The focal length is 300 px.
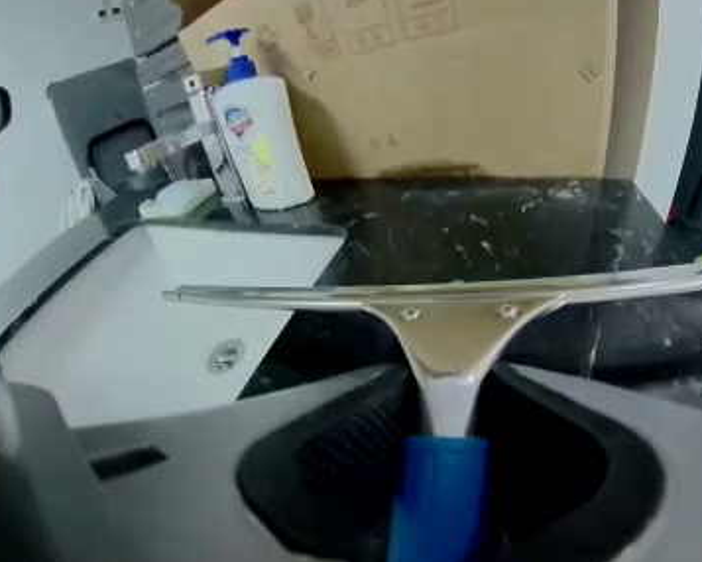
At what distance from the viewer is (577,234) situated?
0.615 feet

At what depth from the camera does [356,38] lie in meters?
0.227

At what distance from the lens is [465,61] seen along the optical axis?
20.3 cm

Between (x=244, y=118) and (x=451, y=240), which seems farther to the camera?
(x=244, y=118)

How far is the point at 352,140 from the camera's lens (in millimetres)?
326

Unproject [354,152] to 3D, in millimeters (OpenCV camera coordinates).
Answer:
(-1, -152, 338)

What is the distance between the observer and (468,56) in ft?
0.647

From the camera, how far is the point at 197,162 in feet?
2.771

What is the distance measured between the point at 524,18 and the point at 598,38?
0.070 m

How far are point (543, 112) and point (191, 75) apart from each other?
39.8cm

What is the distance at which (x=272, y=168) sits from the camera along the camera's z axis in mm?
322

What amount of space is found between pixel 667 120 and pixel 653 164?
8.4 cm

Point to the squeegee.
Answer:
(465, 303)

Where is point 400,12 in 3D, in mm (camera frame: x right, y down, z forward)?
(26, -228, 191)

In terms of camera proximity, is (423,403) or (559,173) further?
(559,173)

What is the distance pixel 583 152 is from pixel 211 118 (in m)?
0.431

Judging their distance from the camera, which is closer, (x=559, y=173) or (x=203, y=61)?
(x=559, y=173)

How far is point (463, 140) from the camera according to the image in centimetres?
26.7
